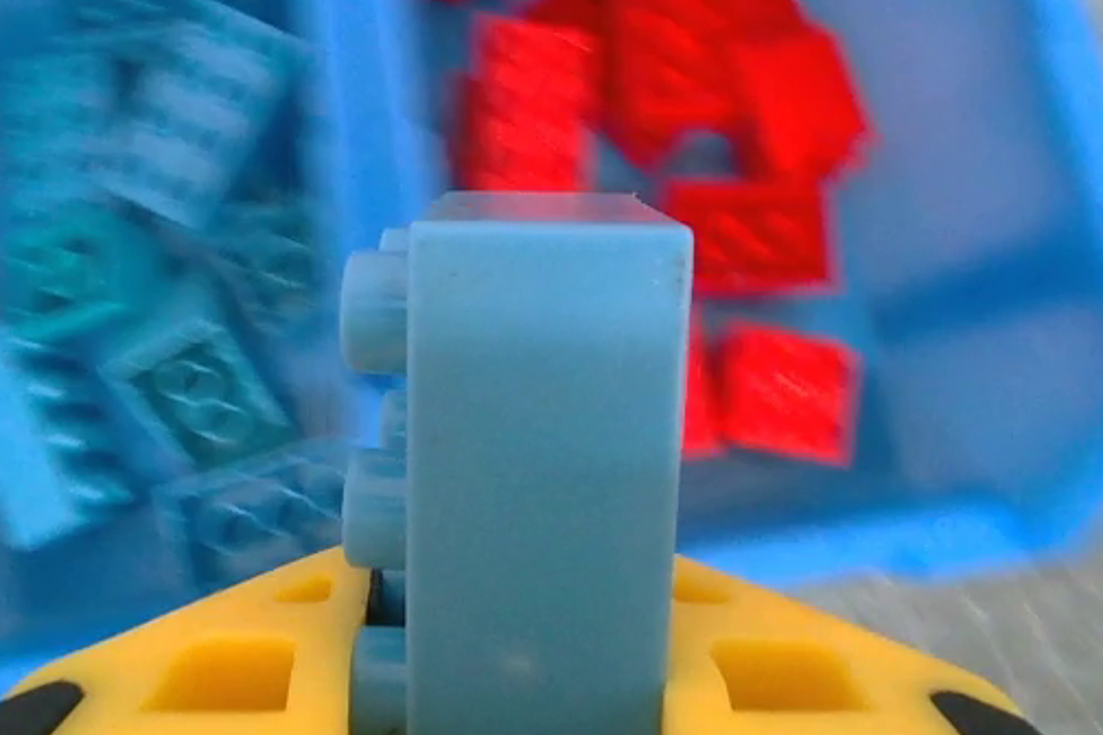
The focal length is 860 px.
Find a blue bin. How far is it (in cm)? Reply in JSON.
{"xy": [1014, 307], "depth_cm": 19.7}
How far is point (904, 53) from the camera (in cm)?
23.0
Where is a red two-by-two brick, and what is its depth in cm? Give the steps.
Location: (791, 383)
Edges: (722, 386), (854, 403)
Apparent size = √((854 − 722)² + (403 − 386)²) = 133 px
Actual size ≈ 3.6 cm
Distance = focal length × actual size ÷ apparent size = 860 × 3.6 ÷ 133 = 23.3 cm
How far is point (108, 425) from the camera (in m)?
0.265
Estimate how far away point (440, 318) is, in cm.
6.1
